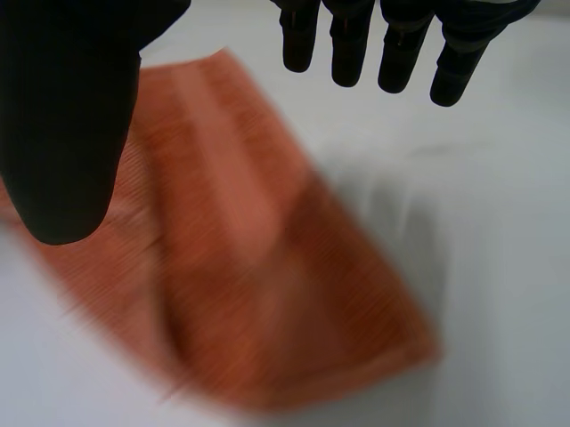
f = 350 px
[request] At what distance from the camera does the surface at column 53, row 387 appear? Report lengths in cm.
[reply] 19 cm.
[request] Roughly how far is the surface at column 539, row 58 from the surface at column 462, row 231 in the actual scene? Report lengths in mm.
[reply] 285 mm.
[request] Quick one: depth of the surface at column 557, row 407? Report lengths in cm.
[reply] 18 cm.
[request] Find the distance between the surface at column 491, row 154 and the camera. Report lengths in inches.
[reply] 11 in.
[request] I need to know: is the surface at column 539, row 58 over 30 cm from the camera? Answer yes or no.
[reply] Yes.
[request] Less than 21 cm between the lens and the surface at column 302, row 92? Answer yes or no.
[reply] No.
